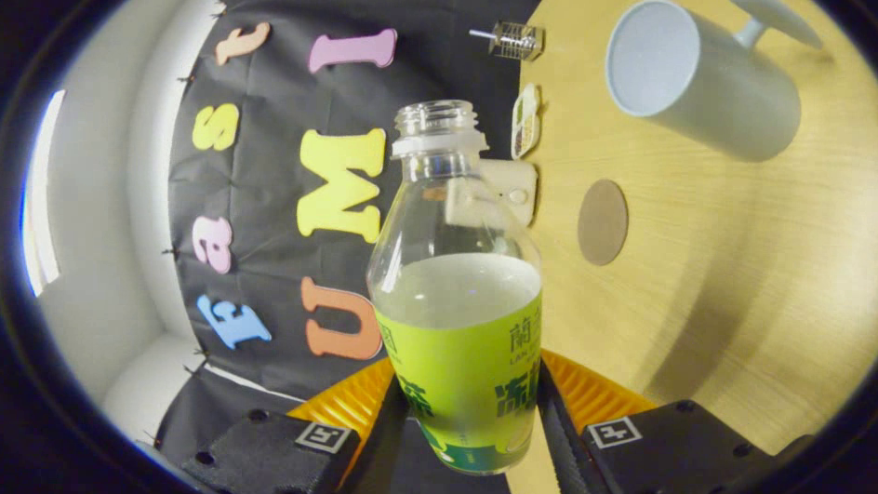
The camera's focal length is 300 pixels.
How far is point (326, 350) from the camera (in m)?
0.834
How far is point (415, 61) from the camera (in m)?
0.692
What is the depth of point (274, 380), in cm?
78.6
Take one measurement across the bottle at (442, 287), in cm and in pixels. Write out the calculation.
Physical span ~ 5.2 cm
Endpoints: (367, 287), (540, 287)
Apparent span = 540 - 367 = 173 px
